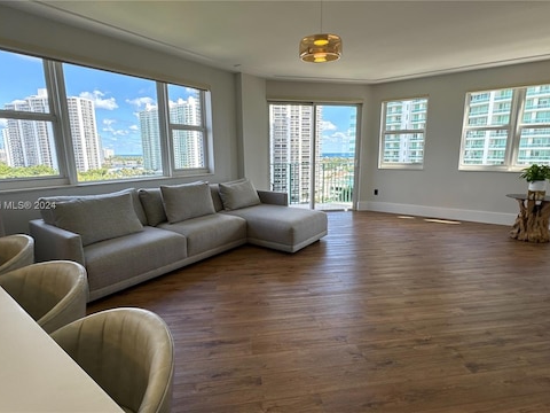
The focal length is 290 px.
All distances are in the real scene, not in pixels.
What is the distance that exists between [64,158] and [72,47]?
111 centimetres

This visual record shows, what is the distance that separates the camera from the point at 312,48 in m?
2.44

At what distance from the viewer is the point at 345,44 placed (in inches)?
137

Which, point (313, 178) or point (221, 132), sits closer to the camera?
point (221, 132)

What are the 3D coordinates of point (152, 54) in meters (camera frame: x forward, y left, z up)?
(3.64, 1.52, 1.89)

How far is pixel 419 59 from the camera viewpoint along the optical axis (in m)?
4.07

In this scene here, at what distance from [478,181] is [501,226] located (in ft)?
2.55

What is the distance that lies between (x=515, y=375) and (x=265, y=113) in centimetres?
462

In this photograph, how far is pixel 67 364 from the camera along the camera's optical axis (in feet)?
1.89

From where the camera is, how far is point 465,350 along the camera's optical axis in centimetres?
181

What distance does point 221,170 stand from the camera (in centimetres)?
475

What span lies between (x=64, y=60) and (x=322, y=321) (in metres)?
3.38

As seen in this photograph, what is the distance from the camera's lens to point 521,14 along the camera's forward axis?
2.73 m

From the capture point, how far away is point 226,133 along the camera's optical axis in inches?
186

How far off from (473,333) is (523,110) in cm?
408

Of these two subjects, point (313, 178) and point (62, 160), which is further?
point (313, 178)

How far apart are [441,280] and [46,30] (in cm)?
439

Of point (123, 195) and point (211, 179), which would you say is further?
point (211, 179)

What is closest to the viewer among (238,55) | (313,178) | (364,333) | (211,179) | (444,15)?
(364,333)

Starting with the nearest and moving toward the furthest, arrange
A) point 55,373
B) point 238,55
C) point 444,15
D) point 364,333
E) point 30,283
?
point 55,373
point 30,283
point 364,333
point 444,15
point 238,55

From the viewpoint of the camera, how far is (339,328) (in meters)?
2.04

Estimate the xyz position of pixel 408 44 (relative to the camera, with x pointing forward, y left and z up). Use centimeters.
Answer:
(348, -159, 193)

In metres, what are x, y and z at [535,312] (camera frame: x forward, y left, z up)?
(2.21, -1.98, -0.80)
